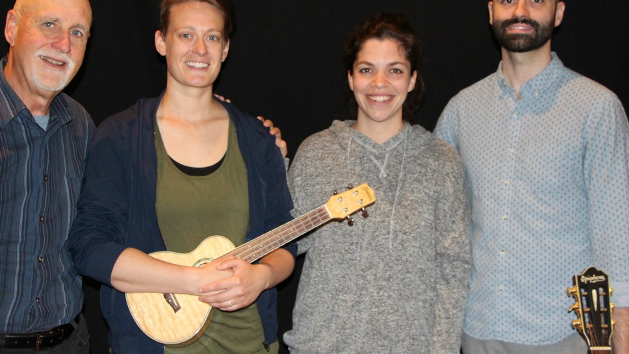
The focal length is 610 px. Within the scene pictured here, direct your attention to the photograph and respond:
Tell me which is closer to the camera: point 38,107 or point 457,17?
point 38,107

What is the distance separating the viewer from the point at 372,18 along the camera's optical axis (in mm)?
2275

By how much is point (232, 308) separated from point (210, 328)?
156 mm

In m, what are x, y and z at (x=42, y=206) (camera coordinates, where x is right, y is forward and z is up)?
(-0.93, 2.05, -0.10)

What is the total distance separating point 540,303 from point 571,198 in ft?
1.31

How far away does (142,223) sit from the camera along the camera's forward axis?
6.57ft

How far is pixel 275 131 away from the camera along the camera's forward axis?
2358 millimetres

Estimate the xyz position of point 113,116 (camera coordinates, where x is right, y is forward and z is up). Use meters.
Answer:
(-0.69, 2.08, 0.21)

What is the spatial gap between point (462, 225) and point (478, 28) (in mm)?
1283

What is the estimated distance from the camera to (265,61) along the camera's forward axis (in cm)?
302

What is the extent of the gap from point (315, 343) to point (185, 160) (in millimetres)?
762

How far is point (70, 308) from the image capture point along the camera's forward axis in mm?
2132

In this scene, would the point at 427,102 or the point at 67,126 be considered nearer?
the point at 67,126

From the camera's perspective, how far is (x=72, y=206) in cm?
213

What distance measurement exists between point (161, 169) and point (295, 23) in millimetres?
1271

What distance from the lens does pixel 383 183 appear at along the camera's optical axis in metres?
2.18

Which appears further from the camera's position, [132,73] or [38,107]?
[132,73]

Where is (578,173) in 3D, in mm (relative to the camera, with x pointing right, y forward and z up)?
(961, 2295, 14)

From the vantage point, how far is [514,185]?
7.64 feet

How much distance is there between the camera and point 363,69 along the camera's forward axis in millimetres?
2214

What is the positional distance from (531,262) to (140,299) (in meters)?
1.40
